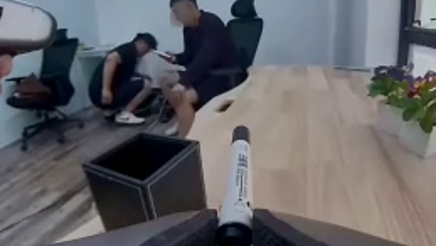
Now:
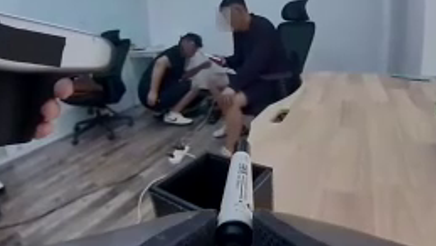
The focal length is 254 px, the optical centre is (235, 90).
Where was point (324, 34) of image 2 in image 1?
[272, 30]
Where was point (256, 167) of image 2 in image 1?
[184, 141]
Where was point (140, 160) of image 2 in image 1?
hidden
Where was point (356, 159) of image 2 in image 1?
[293, 140]
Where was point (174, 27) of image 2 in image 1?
[124, 25]
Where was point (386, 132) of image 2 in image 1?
[324, 116]
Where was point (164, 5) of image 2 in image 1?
[113, 3]
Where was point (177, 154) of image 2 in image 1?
hidden
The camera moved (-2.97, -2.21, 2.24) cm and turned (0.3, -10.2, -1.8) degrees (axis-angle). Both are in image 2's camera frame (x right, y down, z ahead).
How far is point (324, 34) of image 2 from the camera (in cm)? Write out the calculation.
Same point in image 1: (272, 30)
Lens distortion: small
Corrected for the turn = (272, 30) rotated by (-0.3, 10.2, 1.8) degrees = (322, 31)
Disparity in y = 31 − 34 = -3 px, too small to triangulate
Estimated depth ≈ 266.8 cm
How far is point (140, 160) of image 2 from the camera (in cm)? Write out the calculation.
Same point in image 1: hidden, so can't triangulate
Estimated depth ≈ 192.8 cm
